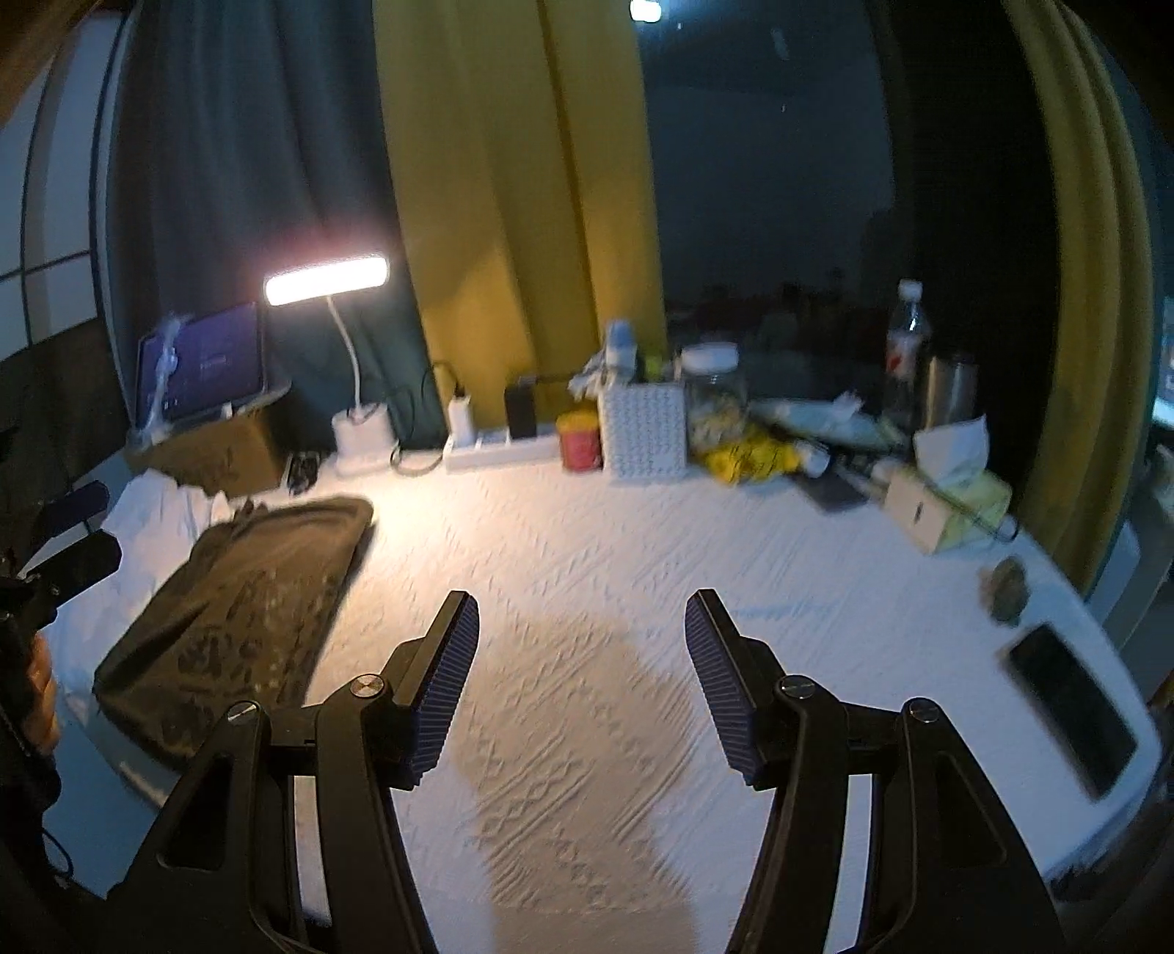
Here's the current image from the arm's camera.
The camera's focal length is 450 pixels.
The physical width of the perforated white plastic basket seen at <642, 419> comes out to 9cm.
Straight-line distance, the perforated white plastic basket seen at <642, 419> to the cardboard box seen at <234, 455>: 58cm.
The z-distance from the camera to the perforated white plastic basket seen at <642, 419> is 49cm.
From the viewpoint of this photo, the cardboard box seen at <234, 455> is 52cm away.
